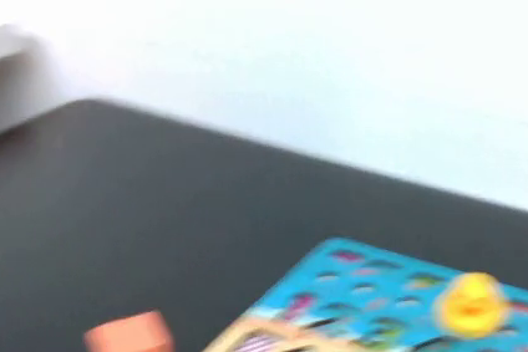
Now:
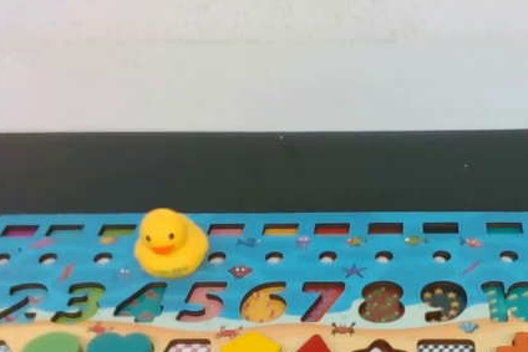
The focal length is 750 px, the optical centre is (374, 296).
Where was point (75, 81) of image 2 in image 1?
[428, 136]
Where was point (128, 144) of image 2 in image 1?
[455, 202]
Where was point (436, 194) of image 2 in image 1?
out of view
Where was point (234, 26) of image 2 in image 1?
out of view
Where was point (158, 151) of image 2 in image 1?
[480, 214]
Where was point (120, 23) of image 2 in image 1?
[484, 95]
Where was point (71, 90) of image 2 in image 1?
[422, 143]
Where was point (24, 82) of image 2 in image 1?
[386, 128]
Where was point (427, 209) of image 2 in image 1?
out of view
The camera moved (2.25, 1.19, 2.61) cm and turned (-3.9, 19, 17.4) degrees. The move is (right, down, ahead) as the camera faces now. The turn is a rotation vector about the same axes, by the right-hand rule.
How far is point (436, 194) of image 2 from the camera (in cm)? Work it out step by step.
In image 1: out of view, so can't triangulate
Depth by eye: about 57.2 cm
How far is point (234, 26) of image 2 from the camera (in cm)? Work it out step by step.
In image 1: out of view, so can't triangulate
Depth by eye: about 62.4 cm
